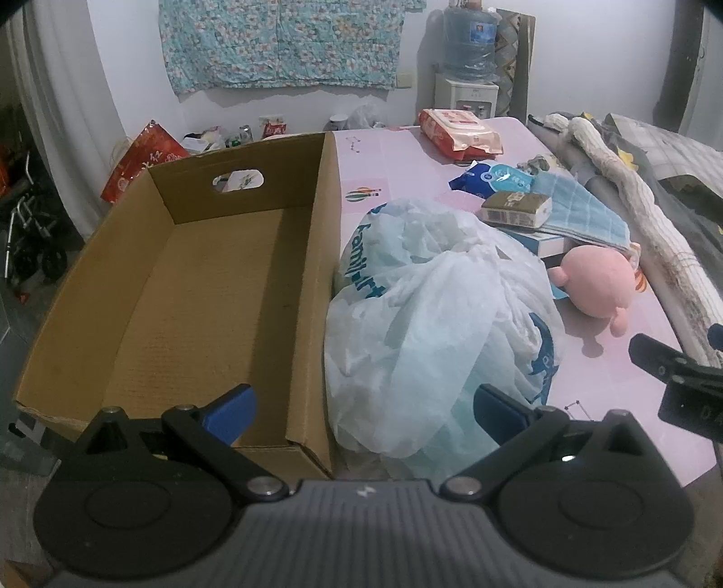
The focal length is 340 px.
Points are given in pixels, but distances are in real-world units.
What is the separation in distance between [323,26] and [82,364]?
1737 millimetres

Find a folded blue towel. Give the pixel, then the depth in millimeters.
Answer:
(579, 213), 360 millimeters

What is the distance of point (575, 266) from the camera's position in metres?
0.303

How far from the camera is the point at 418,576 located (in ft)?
0.123

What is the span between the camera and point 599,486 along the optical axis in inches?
1.97

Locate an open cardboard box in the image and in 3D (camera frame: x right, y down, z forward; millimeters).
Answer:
(204, 281), at (-203, -35, 396)

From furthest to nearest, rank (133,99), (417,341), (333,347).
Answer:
1. (133,99)
2. (333,347)
3. (417,341)

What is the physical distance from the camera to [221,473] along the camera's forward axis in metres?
0.063

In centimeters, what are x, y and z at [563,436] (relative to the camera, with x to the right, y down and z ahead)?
(5.6, 3.6, 7.8)

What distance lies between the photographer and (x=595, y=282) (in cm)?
28.5

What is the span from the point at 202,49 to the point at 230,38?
0.505 ft

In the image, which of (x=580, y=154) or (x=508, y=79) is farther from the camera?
(x=508, y=79)

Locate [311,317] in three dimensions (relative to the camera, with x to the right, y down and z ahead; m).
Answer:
(-0.034, 0.005, 0.214)

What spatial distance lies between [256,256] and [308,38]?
153.7 centimetres

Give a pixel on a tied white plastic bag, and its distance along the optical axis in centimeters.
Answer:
(434, 317), 20.2 centimeters

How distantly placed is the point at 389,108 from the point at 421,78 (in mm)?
257

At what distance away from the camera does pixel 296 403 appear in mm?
174

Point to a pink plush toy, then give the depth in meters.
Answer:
[597, 281], 0.284 meters

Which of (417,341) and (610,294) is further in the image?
(610,294)

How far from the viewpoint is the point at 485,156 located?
54.7 centimetres

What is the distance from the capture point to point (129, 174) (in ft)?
3.512
